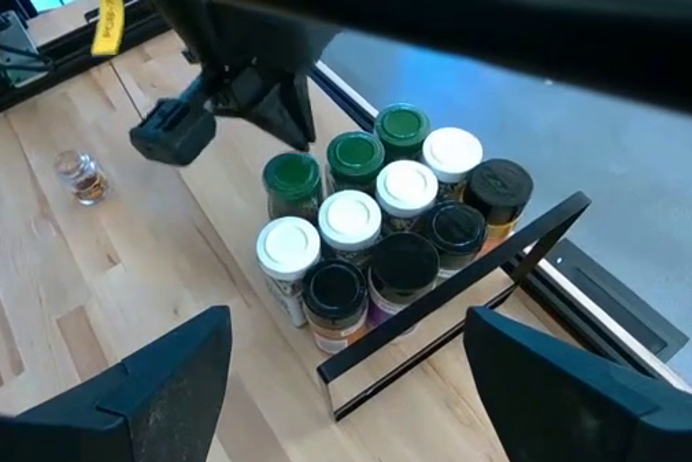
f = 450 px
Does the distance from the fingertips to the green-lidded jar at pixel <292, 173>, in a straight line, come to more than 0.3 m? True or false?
False.
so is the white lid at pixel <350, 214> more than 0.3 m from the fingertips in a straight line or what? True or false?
False.
